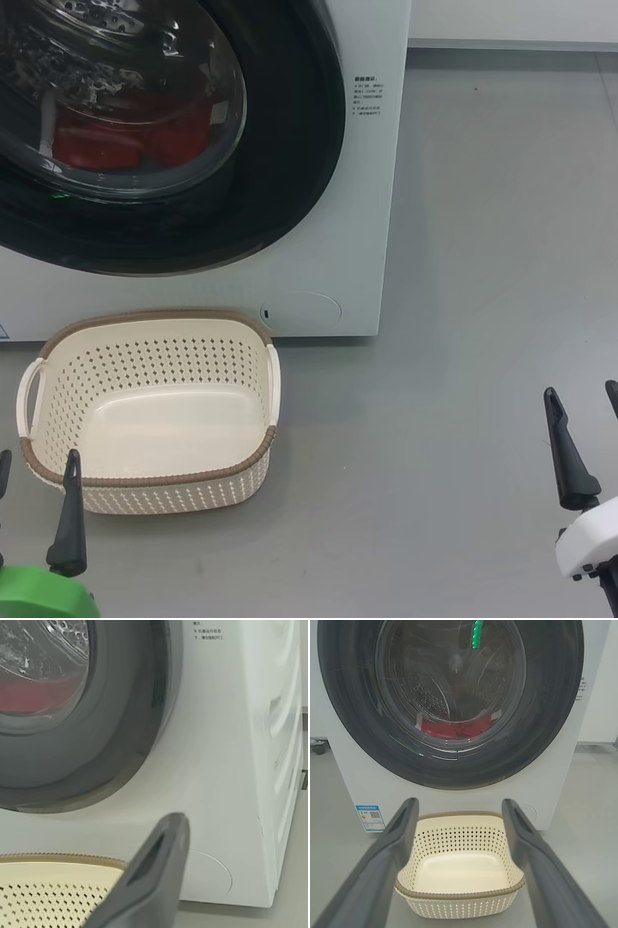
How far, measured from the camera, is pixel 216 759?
0.49 metres

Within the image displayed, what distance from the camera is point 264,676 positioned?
0.47 m

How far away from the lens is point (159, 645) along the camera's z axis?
399mm

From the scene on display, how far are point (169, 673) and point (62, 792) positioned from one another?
0.665 ft

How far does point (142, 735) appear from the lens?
0.45 meters

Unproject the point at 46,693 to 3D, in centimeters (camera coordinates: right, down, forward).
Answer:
(-12.4, -9.6, 56.9)

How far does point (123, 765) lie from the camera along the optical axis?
479mm

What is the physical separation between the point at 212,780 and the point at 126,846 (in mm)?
175

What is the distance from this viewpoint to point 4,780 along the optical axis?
56.5cm

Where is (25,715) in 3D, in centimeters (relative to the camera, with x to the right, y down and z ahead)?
(-14.8, -7.0, 57.0)

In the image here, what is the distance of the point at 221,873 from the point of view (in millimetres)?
585

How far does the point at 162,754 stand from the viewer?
1.672 ft

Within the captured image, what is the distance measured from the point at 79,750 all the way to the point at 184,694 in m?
0.13

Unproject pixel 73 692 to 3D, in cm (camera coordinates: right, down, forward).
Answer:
(-8.8, -9.2, 53.3)

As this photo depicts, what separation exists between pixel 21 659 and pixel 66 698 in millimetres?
99

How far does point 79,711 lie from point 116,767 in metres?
0.07

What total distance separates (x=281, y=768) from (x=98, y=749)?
269mm

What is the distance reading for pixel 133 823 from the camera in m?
0.59
